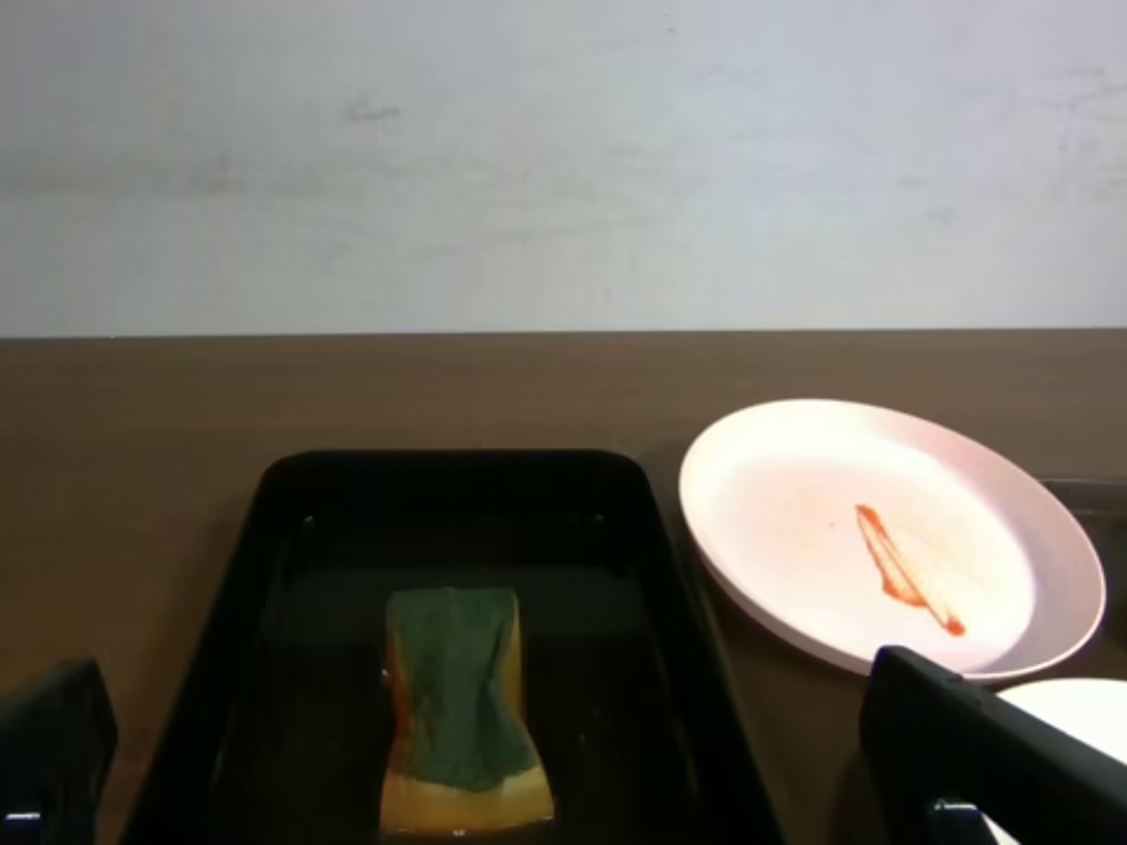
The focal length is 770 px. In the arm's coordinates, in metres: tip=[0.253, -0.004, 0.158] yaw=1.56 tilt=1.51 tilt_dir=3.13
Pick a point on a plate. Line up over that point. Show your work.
Plate: at (883, 541)
Spot straight below the gripper: below the picture
Offset right in the picture ≈ 0.199 m
Offset up in the picture ≈ 0.237 m
Picture right, in the arm's axes = (cos(yaw), sin(yaw)) = (cos(1.56), sin(1.56)) = (0.011, 1.000)
Picture up, in the arm's axes = (-sin(yaw), cos(yaw)) = (-1.000, 0.011)
Move = offset right · picture right + offset up · picture up = 0.199 · (0.011, 1.000) + 0.237 · (-1.000, 0.011) = (-0.235, 0.202) m
New position = tip + move = (0.253, -0.004) + (-0.235, 0.202) = (0.018, 0.198) m
Length of the move = √((-0.235)² + 0.202²) = 0.310 m
Lined up before the move (within 0.02 m)? 0.310 ≥ 0.02, so no
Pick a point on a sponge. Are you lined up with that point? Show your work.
Sponge: at (468, 782)
Spot straight below the gripper: below the picture
Offset right in the picture ≈ -0.004 m
Offset up in the picture ≈ 0.091 m
Picture right, in the arm's axes = (cos(yaw), sin(yaw)) = (cos(1.56), sin(1.56)) = (0.011, 1.000)
Picture up, in the arm's axes = (-sin(yaw), cos(yaw)) = (-1.000, 0.011)
Move = offset right · picture right + offset up · picture up = -0.004 · (0.011, 1.000) + 0.091 · (-1.000, 0.011) = (-0.091, -0.003) m
New position = tip + move = (0.253, -0.004) + (-0.091, -0.003) = (0.162, -0.007) m
Length of the move = √((-0.091)² + (-0.003)²) = 0.091 m
Lined up (within 0.02 m)? 0.091 ≥ 0.02, so no
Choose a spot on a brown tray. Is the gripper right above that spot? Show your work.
Brown tray: at (797, 695)
Spot straight below the gripper: below the picture
Offset right in the picture ≈ 0.127 m
Offset up in the picture ≈ 0.148 m
Picture right, in the arm's axes = (cos(yaw), sin(yaw)) = (cos(1.56), sin(1.56)) = (0.011, 1.000)
Picture up, in the arm's axes = (-sin(yaw), cos(yaw)) = (-1.000, 0.011)
Move = offset right · picture right + offset up · picture up = 0.127 · (0.011, 1.000) + 0.148 · (-1.000, 0.011) = (-0.147, 0.129) m
New position = tip + move = (0.253, -0.004) + (-0.147, 0.129) = (0.106, 0.125) m
Length of the move = √((-0.147)² + 0.129²) = 0.196 m
Lined up (within 0.02 m)? 0.196 ≥ 0.02, so no
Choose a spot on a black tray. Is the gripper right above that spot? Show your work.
Black tray: at (374, 524)
Spot straight below the gripper: below the picture
Offset right in the picture ≈ -0.059 m
Offset up in the picture ≈ 0.256 m
Picture right, in the arm's axes = (cos(yaw), sin(yaw)) = (cos(1.56), sin(1.56)) = (0.011, 1.000)
Picture up, in the arm's axes = (-sin(yaw), cos(yaw)) = (-1.000, 0.011)
Move = offset right · picture right + offset up · picture up = -0.059 · (0.011, 1.000) + 0.256 · (-1.000, 0.011) = (-0.257, -0.056) m
New position = tip + move = (0.253, -0.004) + (-0.257, -0.056) = (-0.004, -0.060) m
Length of the move = √((-0.257)² + (-0.056)²) = 0.263 m
Lined up (within 0.02 m)? 0.263 ≥ 0.02, so no
